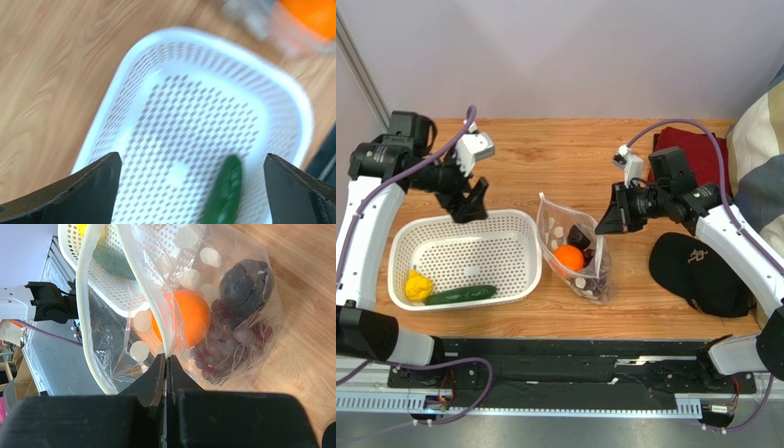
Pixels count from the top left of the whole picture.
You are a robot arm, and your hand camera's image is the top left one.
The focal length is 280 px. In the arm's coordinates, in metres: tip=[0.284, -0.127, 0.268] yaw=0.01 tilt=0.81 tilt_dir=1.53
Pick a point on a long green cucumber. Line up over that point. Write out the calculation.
Long green cucumber: pixel (219, 211)
Spot straight below the gripper: (185, 128)
Error right in the image ≈ 0.046 m
Error up in the image ≈ -0.111 m
Image right, in the arm's axes = (cos(yaw), sin(yaw)) = (cos(0.01), sin(0.01)) = (1.000, 0.010)
Image up, in the arm's axes = (-sin(yaw), cos(yaw)) = (-0.010, 1.000)
Move = error right × image right + error up × image up = 0.046 × (1.000, 0.010) + (-0.111) × (-0.010, 1.000) = (0.047, -0.111) m
Target = tip + move = (0.284, -0.127) + (0.047, -0.111) = (0.331, -0.238) m
Length of the move = √(0.047² + (-0.111)²) = 0.121 m
Lined up before moving (within 0.02 m)? 0.121 ≥ 0.02, so no
